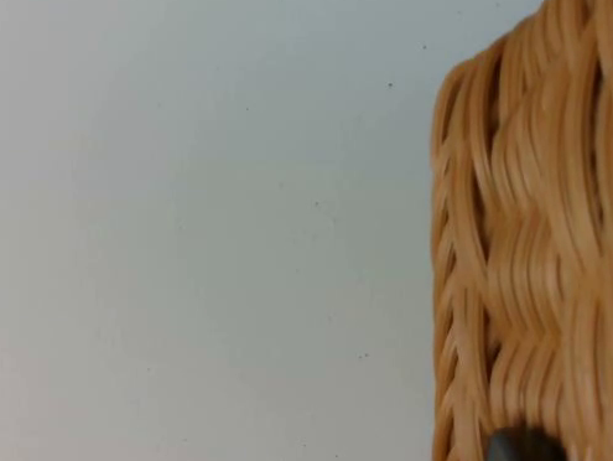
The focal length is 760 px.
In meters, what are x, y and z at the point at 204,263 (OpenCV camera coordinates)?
(-0.039, 0.012, 0.287)

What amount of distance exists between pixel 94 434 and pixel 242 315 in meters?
0.068

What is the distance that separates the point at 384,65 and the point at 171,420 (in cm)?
16.8

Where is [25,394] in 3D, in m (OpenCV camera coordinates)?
(-0.098, 0.057, 0.262)

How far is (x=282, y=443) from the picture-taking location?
281 mm

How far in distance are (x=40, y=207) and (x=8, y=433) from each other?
8.0cm

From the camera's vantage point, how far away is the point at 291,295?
293 millimetres

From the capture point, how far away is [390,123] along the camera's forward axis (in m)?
0.318

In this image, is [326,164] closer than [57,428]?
No

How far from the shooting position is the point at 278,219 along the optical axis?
11.71 inches

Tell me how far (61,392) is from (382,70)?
18.0 centimetres

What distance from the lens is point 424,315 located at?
305 mm

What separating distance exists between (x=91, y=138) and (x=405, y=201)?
0.126 m

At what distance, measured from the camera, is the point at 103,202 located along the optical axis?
11.09 inches

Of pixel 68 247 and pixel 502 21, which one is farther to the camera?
pixel 502 21

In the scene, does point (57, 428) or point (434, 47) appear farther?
point (434, 47)

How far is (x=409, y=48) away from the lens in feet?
1.071

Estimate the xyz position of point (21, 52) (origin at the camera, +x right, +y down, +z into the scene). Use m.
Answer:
(-0.106, -0.066, 0.285)

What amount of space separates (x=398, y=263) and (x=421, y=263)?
1.0 cm

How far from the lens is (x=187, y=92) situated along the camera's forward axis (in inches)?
11.74

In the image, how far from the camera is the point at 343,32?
0.321 m
